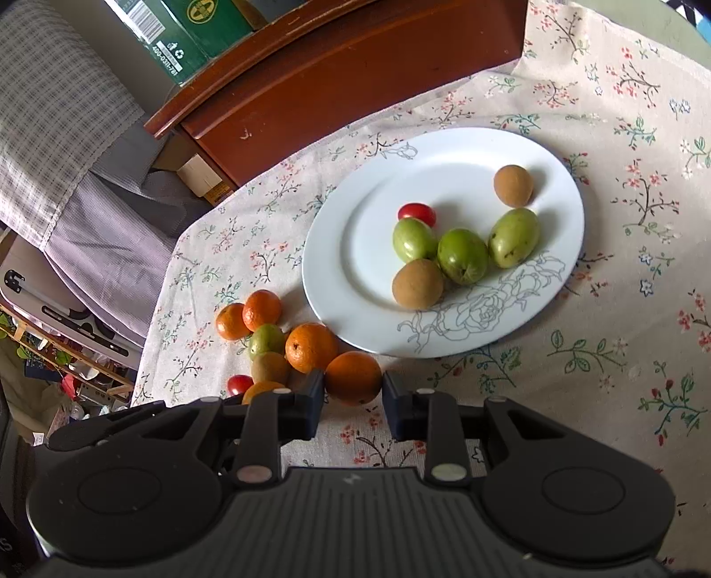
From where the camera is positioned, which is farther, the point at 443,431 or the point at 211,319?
the point at 211,319

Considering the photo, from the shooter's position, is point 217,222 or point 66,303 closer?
point 217,222

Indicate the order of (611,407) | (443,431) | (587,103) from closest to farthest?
(443,431)
(611,407)
(587,103)

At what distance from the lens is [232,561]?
35 millimetres

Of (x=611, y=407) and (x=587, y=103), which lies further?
(x=587, y=103)

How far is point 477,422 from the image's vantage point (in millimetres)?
86

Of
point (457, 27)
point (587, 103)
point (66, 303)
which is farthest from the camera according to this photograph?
point (66, 303)

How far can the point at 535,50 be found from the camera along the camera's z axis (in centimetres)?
23.0

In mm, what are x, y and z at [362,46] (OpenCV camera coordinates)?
(12, -258, 265)

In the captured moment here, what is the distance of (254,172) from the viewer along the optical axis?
0.390m

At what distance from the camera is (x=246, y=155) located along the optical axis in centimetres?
36.9

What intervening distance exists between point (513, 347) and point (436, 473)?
0.394 ft

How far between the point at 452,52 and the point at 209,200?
48.9cm

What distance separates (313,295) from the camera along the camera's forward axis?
0.751 feet

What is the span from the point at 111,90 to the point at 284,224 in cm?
53.9

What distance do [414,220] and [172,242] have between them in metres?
0.506

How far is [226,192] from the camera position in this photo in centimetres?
56.4

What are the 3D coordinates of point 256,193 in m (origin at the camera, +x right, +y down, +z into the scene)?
(-0.119, -0.133, 0.389)

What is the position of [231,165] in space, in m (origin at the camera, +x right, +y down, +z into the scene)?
(-0.153, -0.171, 0.378)

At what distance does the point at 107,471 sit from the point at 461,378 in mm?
158

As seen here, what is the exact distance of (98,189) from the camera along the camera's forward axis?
42.8cm

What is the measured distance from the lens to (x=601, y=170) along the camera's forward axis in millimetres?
177

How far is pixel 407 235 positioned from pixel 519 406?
134 mm
